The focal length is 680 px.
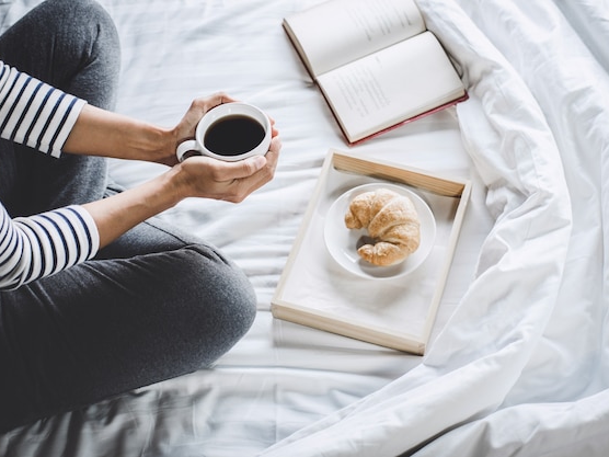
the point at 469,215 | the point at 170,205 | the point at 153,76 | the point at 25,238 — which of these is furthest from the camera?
the point at 153,76

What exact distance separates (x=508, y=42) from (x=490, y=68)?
0.08 meters

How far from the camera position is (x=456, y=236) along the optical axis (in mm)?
994

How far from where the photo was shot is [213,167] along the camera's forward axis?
2.64 feet

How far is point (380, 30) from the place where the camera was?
120 cm

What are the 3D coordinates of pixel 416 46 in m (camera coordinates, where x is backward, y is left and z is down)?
(-1.18, -0.19, -0.32)

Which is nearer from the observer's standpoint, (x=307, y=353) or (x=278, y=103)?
(x=307, y=353)

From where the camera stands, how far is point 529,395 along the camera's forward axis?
0.82m

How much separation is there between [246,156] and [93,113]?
0.26 m

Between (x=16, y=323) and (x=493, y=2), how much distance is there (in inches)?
34.8

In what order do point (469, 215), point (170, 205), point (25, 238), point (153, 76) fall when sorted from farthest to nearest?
1. point (153, 76)
2. point (469, 215)
3. point (170, 205)
4. point (25, 238)

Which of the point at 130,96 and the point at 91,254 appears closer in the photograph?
the point at 91,254

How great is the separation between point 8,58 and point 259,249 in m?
0.45

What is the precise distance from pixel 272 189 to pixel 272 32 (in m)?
0.35

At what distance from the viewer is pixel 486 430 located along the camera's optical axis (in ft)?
2.49

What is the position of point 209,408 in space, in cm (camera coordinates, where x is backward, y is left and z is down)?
(-90, 13, 24)

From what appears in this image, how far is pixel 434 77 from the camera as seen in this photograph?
45.3 inches

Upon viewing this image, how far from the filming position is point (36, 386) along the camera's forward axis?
31.0 inches

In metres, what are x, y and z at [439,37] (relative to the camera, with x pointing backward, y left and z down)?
(-1.19, -0.24, -0.33)

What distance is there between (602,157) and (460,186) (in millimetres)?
205

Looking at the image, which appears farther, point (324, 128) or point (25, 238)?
point (324, 128)

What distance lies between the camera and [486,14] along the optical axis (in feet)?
3.80

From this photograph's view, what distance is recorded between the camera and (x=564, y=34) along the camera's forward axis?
3.52 ft
